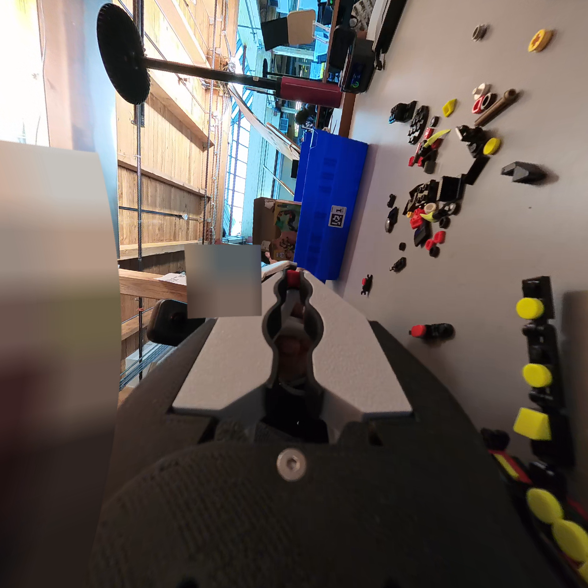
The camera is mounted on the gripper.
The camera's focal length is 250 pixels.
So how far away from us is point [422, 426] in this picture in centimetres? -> Roughly 6.0 cm from the viewpoint.
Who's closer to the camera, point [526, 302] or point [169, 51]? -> I'd say point [526, 302].
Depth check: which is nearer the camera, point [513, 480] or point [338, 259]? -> It's point [513, 480].
